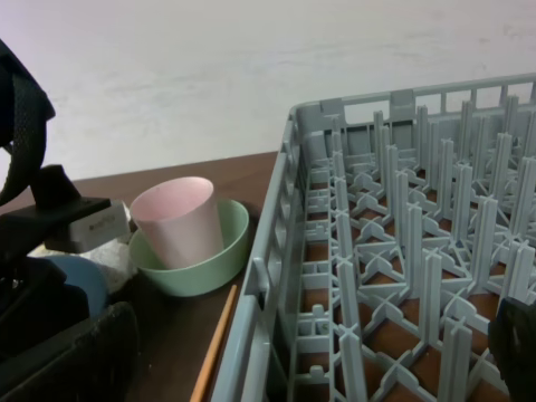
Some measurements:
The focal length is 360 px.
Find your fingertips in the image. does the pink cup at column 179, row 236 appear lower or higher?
The pink cup at column 179, row 236 is higher in the image.
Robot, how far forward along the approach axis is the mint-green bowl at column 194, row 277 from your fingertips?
Estimated 18.6 cm.
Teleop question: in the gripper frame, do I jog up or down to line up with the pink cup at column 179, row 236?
In the tool frame, pointing straight at the pink cup at column 179, row 236 requires the gripper to move down.
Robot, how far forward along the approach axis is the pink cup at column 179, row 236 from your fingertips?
Estimated 19.4 cm.
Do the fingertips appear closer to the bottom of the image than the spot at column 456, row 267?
Yes.
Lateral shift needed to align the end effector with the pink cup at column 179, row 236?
Maybe 11.1 cm to the left.
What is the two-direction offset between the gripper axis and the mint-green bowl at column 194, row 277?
It's 10.0 cm to the left and 12.2 cm down in the gripper's frame.
